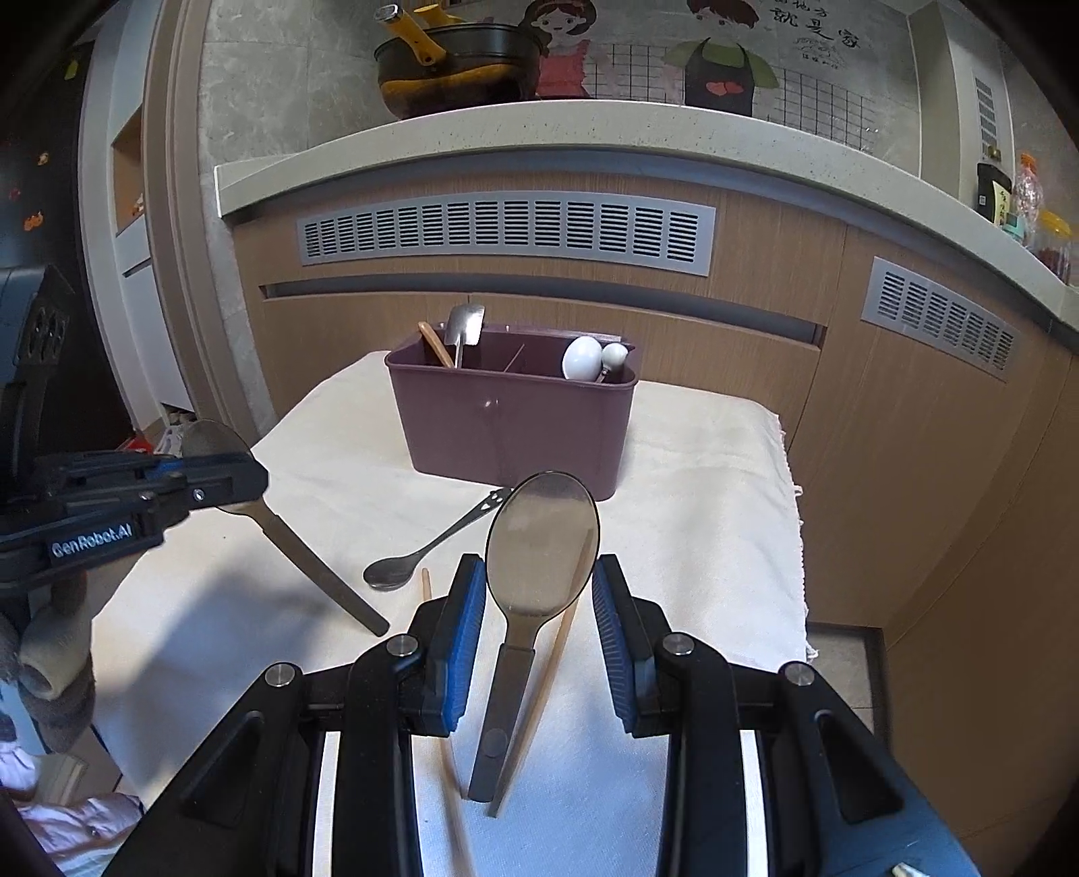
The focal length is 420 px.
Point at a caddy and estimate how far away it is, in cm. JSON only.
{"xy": [512, 424], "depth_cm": 29.8}
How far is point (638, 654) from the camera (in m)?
0.074
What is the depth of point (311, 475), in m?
0.351
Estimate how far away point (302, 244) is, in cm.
51.7
